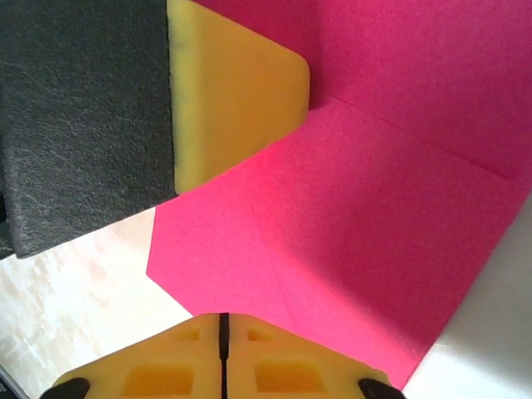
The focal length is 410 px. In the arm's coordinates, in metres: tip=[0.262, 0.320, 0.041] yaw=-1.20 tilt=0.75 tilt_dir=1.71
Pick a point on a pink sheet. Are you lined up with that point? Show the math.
Pink sheet: at (351, 237)
Spot straight below the gripper: (299, 281)
Error right in the image ≈ 0.014 m
Error up in the image ≈ 0.018 m
Image right, in the arm's axes = (cos(yaw), sin(yaw)) = (cos(-1.20), sin(-1.20)) = (0.362, -0.932)
Image up, in the arm's axes = (-sin(yaw), cos(yaw)) = (0.932, 0.362)
Move = error right × image right + error up × image up = 0.014 × (0.362, -0.932) + 0.018 × (0.932, 0.362) = (0.022, -0.007) m
New position = tip + move = (0.262, 0.320) + (0.022, -0.007) = (0.284, 0.313) m
Distance to move = √(0.022² + (-0.007)²) = 0.023 m
Lined up (within 0.02 m)? 0.023 ≥ 0.02, so no
